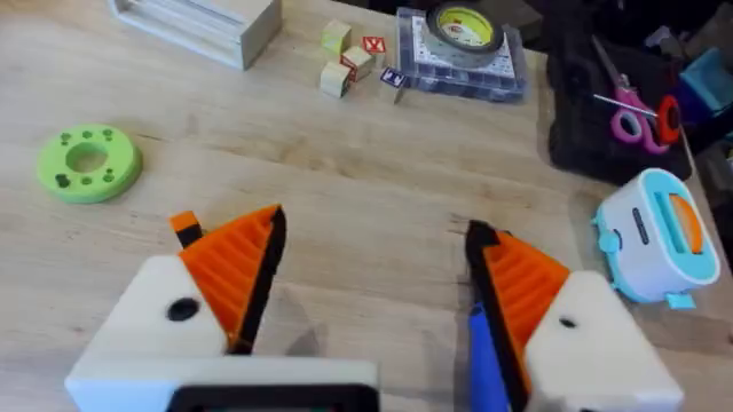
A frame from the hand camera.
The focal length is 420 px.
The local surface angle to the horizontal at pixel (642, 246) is 90 degrees.
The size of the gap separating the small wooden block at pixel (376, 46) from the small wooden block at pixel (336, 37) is 1.9cm.
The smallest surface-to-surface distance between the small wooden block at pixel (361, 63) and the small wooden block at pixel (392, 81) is 2.4cm.
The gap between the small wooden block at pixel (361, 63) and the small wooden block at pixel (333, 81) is 1.1cm.
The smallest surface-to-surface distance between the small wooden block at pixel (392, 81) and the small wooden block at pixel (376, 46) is 2.7cm.
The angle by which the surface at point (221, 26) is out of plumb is 28 degrees.
